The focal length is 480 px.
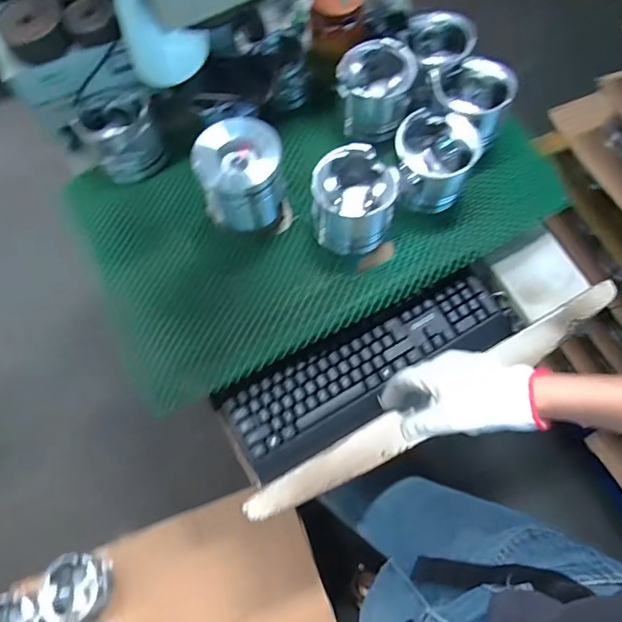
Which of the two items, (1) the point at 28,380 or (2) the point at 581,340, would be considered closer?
(2) the point at 581,340

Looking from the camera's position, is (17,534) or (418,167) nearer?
(418,167)

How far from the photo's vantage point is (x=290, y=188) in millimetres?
734

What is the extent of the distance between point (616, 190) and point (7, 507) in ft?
5.426

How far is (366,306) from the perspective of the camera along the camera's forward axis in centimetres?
66.2

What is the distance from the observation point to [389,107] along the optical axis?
73.4 centimetres

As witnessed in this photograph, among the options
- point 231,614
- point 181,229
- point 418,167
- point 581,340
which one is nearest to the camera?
point 418,167

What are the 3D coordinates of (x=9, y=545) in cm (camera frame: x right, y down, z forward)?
(-80.3, 62.5, 127.9)

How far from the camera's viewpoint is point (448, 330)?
2.403ft

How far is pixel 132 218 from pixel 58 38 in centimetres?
25.9

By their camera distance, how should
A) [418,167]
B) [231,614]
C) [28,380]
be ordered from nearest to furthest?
[418,167]
[231,614]
[28,380]

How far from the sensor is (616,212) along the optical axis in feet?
3.133

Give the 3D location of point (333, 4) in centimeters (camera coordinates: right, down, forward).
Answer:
(3.3, -44.8, 70.3)

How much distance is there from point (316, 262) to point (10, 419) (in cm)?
120.2

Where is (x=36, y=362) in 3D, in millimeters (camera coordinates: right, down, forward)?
(-819, 154, 1436)

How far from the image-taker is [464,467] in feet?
4.745

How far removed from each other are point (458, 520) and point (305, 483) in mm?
207

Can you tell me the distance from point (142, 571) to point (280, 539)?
0.304 metres

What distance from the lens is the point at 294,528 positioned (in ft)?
3.408

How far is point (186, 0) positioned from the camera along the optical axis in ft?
1.153

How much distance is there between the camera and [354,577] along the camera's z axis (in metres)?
1.167

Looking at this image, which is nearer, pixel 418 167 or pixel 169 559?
pixel 418 167

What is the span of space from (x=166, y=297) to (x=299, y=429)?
26.8cm
